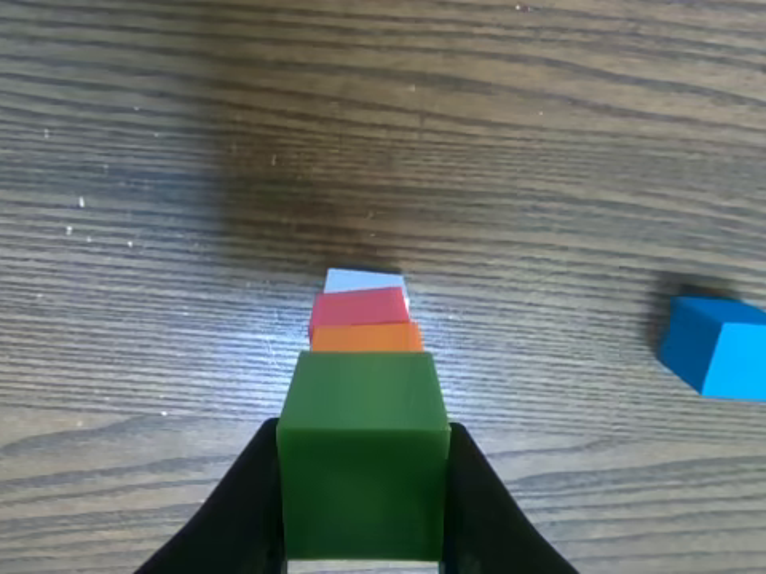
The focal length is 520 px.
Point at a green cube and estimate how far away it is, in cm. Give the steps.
Pixel: (361, 421)
Opposite edges: (280, 456), (446, 456)
Size in pixels = 446 - 280 = 166 px
Physical size: about 2.5 cm
Depth = focal length * physical size / size in pixels = 520 * 2.5 / 166 = 7.8 cm
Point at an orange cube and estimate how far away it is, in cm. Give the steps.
Pixel: (393, 337)
Opposite edges: (313, 337), (420, 337)
Size in pixels = 420 - 313 = 107 px
Physical size: about 2.5 cm
Depth = focal length * physical size / size in pixels = 520 * 2.5 / 107 = 12.1 cm
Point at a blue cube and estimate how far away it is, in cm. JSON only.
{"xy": [731, 345], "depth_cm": 16.2}
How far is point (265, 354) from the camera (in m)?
0.19
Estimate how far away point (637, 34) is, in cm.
16.0
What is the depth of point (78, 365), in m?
0.19
